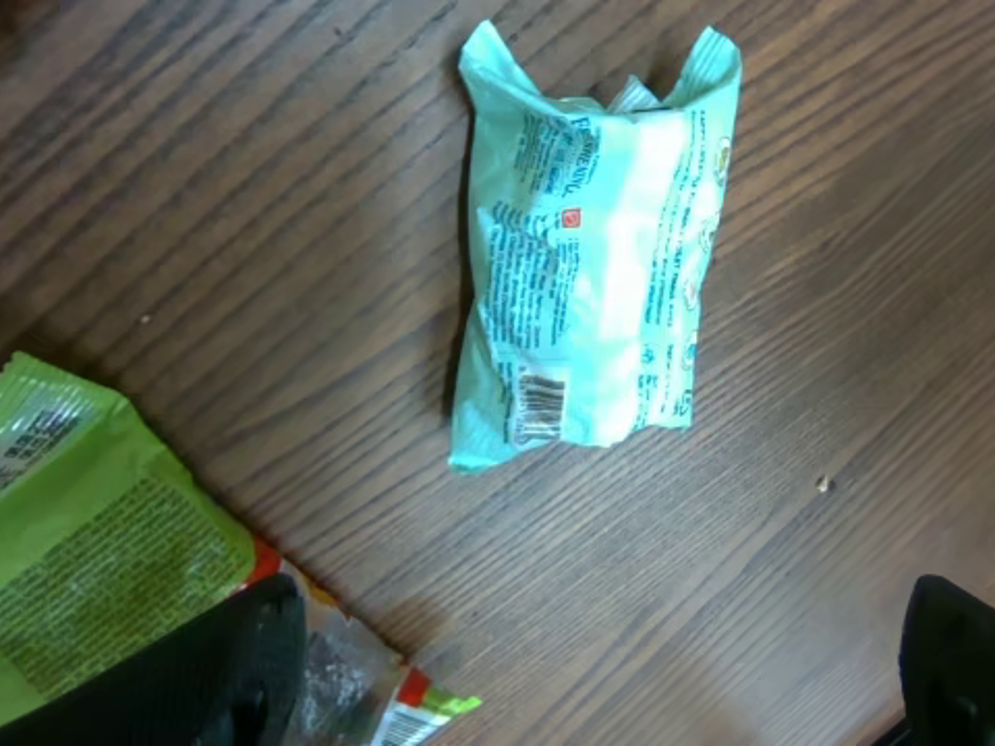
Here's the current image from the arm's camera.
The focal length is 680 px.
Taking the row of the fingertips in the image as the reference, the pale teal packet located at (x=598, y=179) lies above it.
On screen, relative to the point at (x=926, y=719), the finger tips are higher.
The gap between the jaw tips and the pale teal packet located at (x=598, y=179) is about 11 centimeters.
